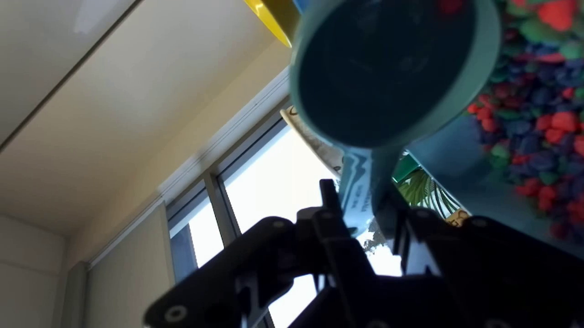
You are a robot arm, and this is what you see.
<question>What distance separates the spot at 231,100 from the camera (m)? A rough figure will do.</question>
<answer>1.7 meters</answer>
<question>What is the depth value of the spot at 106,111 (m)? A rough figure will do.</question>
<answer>1.6 meters</answer>
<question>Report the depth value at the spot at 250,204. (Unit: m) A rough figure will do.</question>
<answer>1.8 meters</answer>
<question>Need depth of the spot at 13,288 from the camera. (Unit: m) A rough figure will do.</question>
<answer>1.4 meters</answer>
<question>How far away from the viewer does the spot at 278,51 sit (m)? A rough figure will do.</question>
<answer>1.7 meters</answer>
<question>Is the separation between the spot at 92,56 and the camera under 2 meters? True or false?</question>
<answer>true</answer>
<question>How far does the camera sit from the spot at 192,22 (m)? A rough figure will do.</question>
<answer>1.5 meters</answer>
